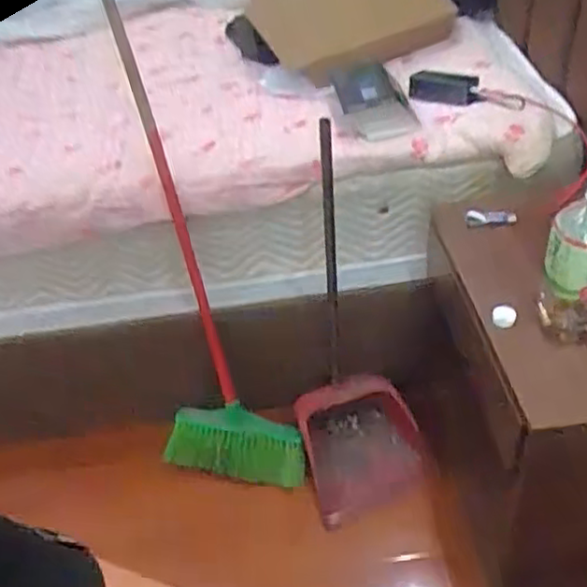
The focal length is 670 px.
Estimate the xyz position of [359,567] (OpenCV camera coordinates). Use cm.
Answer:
(12.2, 50.8, 124.9)

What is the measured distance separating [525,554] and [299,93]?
0.972 meters

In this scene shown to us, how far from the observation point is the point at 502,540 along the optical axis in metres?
1.197

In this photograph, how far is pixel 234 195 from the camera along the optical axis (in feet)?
4.086

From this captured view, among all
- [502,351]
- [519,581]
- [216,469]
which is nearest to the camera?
[502,351]

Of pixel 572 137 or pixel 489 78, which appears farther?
pixel 489 78

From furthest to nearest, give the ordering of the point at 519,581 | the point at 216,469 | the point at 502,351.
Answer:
the point at 216,469 > the point at 519,581 > the point at 502,351

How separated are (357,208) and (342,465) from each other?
1.645ft

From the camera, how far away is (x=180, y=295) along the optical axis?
129.8cm

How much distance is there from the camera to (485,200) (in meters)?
1.248

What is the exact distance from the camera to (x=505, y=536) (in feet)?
3.929

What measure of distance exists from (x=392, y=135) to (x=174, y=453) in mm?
751

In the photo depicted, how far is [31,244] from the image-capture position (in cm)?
124.5

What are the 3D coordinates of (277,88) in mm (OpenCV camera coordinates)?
(-34, -427, 1407)

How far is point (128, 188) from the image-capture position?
1251mm

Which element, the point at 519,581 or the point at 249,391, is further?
the point at 249,391

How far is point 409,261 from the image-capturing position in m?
1.349

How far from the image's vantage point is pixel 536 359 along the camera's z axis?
0.947m

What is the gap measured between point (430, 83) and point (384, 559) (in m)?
0.903

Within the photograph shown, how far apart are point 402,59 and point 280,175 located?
0.490 meters

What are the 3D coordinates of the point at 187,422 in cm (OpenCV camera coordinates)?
(-21.5, 26.1, 136.7)

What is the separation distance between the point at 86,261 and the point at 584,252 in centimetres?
86.3
